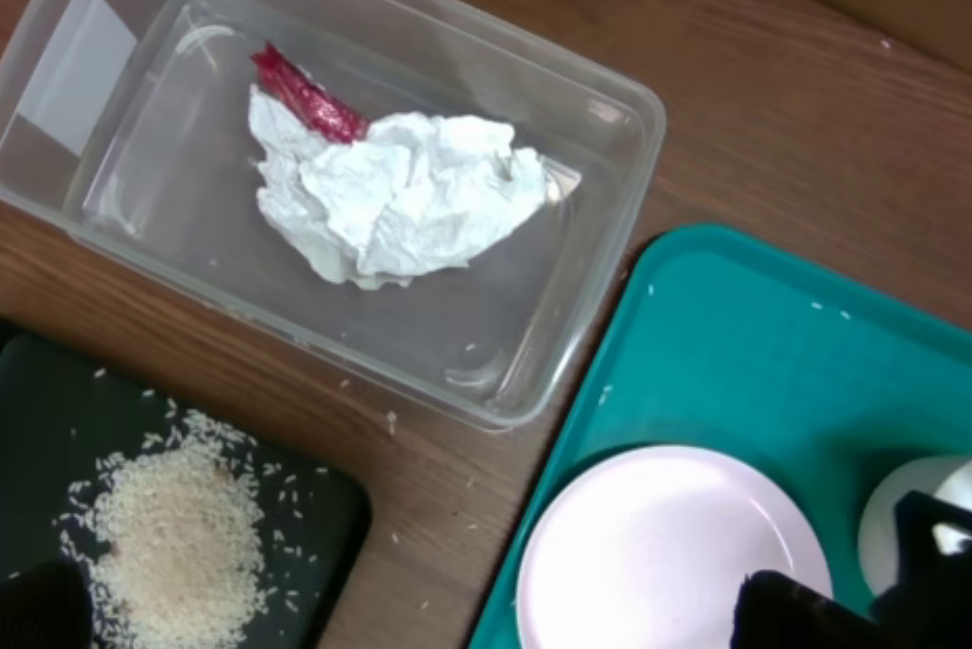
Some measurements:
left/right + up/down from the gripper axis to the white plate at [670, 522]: Right: 15.7 centimetres and down: 20.2 centimetres
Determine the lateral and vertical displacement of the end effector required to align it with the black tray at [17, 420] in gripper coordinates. Left: 25.0 centimetres and down: 14.9 centimetres
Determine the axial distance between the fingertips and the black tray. Roughly 29.1 centimetres
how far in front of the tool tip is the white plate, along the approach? Roughly 25.9 centimetres
